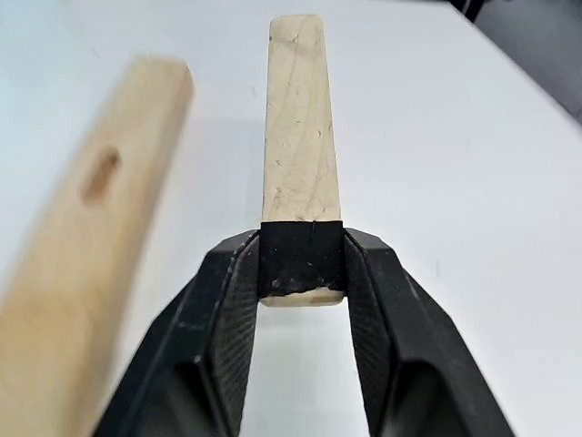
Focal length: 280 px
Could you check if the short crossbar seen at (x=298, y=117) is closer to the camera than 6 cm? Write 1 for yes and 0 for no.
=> 0
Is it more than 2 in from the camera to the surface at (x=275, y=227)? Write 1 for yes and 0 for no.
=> 1
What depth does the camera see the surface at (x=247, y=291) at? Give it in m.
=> Depth: 0.077 m.
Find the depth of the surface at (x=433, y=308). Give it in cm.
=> 6.1 cm or so.
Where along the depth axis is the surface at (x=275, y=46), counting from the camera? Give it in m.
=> About 0.140 m from the camera.
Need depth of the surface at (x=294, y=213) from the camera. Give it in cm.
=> 9.7 cm, roughly.
